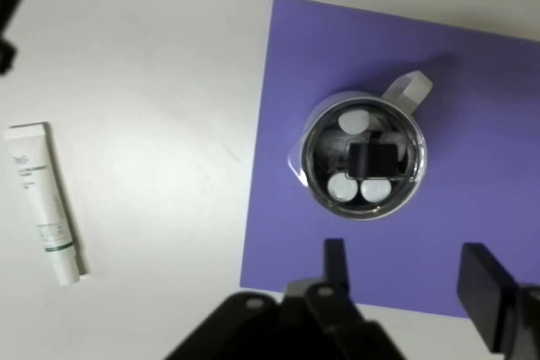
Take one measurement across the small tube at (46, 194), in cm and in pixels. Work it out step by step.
Physical size ≈ 14.3 cm
Edge pixels: (22, 126), (77, 280)
Apparent size = √((77 − 22)² + (280 − 126)²) = 164 px
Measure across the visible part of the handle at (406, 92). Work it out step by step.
Physical size ≈ 2.9 cm
Edge pixels: (396, 105), (423, 73)
Apparent size = √((423 − 396)² + (105 − 73)²) = 42 px
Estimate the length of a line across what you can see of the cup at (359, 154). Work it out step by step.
Physical size ≈ 9.0 cm
Edge pixels: (294, 173), (423, 137)
Apparent size = √((423 − 294)² + (173 − 137)²) = 134 px
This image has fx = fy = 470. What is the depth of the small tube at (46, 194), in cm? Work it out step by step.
Depth = focal length × physical size ÷ apparent size = 470 × 14.3 ÷ 164 = 41.0 cm
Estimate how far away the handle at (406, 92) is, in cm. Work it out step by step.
Depth = focal length × physical size ÷ apparent size = 470 × 2.9 ÷ 42 = 32.5 cm
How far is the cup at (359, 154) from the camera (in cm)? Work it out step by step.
Depth = focal length × physical size ÷ apparent size = 470 × 9.0 ÷ 134 = 31.6 cm
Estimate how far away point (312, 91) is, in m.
0.396
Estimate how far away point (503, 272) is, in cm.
14.3
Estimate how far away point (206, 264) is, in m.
0.444
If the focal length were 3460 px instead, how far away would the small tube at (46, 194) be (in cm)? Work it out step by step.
Depth = focal length × physical size ÷ apparent size = 3460 × 14.3 ÷ 164 = 301.7 cm
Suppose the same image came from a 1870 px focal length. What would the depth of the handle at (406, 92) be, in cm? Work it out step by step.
Depth = focal length × physical size ÷ apparent size = 1870 × 2.9 ÷ 42 = 129.1 cm
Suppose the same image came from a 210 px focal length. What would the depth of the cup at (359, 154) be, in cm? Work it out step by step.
Depth = focal length × physical size ÷ apparent size = 210 × 9.0 ÷ 134 = 14.1 cm
